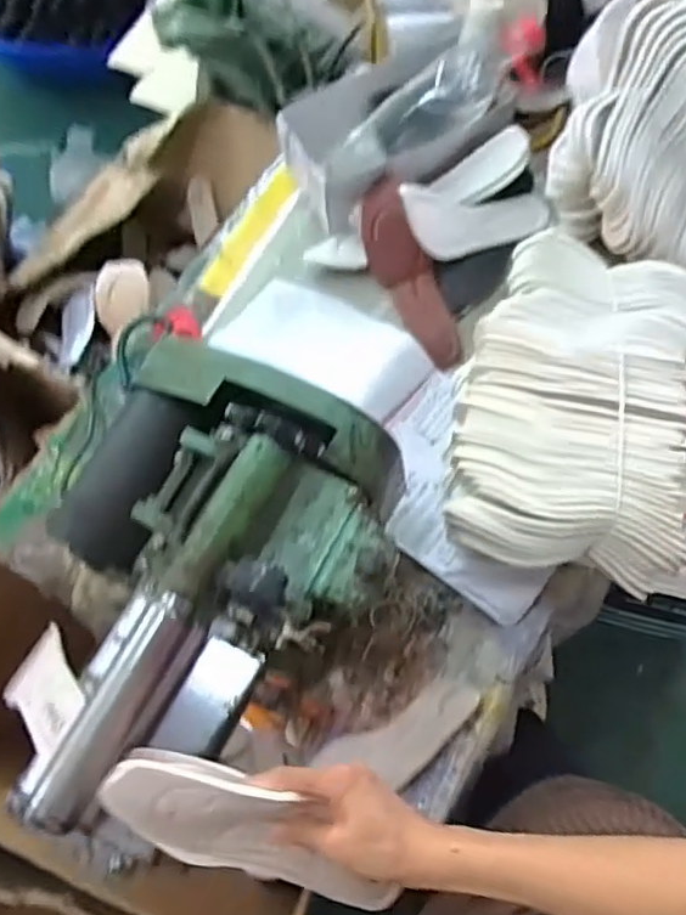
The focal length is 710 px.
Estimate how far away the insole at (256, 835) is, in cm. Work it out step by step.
Edge pixels: (98, 801), (400, 888)
Actual size ≈ 21.5 cm
Apparent size = √((400 − 98)² + (888 − 801)²) = 314 px
Depth = focal length × actual size / apparent size = 710 × 21.5 / 314 = 48.6 cm
